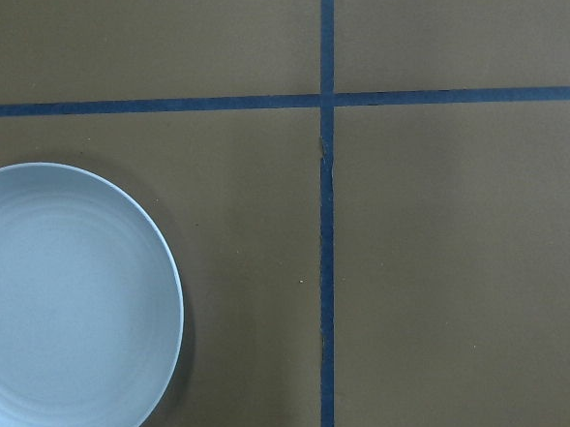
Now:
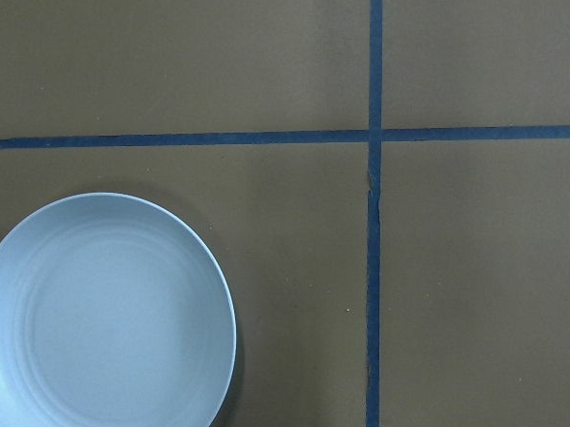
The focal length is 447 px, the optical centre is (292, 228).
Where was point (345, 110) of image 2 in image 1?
[296, 74]
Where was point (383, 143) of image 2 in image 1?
[336, 108]
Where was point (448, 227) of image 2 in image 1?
[402, 194]
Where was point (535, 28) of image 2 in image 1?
out of view
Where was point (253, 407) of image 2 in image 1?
[204, 384]
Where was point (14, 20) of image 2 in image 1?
out of view
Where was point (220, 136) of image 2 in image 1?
[165, 102]
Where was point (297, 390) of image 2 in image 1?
[250, 366]
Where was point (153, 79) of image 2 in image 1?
[92, 43]
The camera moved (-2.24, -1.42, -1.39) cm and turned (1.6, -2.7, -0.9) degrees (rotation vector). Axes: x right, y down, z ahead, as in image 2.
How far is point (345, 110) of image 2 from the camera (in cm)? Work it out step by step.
Same point in image 1: (296, 74)
Lens distortion: small
Corrected for the turn = (296, 74) rotated by (-1.6, 2.7, 0.9) degrees = (319, 88)
Disparity in x = 319 - 345 = -26 px
Pixels from centre = 319 - 292 = 27 px
Depth = (focal length * move right - pixels from centre * move ahead) / disparity = (447 * (-2.24) - 27 * (-1.39)) / (-26) = (-1001.28 - (-37.53)) / (-26) = -963.75 / (-26) = 37.1 cm
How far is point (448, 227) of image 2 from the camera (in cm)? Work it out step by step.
Same point in image 1: (402, 194)
Lens distortion: small
Corrected for the turn = (402, 194) rotated by (-1.6, 2.7, 0.9) degrees = (425, 208)
Disparity in x = 425 - 448 = -23 px
Pixels from centre = 425 - 292 = 133 px
Depth = (focal length * move right - pixels from centre * move ahead) / disparity = (447 * (-2.24) - 133 * (-1.39)) / (-23) = (-1001.28 - (-184.87)) / (-23) = -816.41 / (-23) = 35.5 cm
